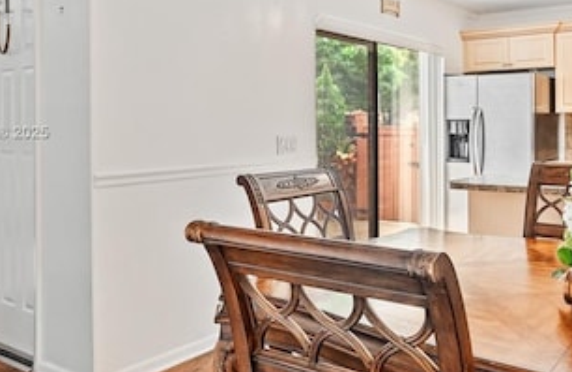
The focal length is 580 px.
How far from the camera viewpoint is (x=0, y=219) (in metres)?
3.58

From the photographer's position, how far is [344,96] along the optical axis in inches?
174

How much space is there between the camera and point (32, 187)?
3.29m

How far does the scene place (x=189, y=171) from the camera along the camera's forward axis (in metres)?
3.20

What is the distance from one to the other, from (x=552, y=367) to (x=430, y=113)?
14.9 ft

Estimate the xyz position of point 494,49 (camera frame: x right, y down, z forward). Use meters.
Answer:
(2.01, -1.32, 5.22)

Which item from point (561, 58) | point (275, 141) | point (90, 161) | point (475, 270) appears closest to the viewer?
point (475, 270)

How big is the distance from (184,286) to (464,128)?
305cm

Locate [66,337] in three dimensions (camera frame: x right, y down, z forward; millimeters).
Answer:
(-978, 688, 3033)

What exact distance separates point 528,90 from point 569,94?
42 centimetres

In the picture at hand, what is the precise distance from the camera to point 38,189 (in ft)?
10.2

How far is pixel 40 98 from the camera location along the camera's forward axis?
3.06 meters

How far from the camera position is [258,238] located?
0.98m

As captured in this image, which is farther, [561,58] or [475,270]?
[561,58]

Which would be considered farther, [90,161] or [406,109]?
[406,109]

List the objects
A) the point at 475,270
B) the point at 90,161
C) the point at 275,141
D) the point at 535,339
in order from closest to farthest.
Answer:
the point at 535,339 < the point at 475,270 < the point at 90,161 < the point at 275,141

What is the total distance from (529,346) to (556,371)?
111 mm

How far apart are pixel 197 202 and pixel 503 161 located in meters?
2.91

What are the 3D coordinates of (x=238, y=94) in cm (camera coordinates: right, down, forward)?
(-25, -53, 340)

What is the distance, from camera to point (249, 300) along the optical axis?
116 cm

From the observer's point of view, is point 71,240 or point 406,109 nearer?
point 71,240

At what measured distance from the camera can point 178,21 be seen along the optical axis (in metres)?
3.09

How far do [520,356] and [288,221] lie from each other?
1.08 metres
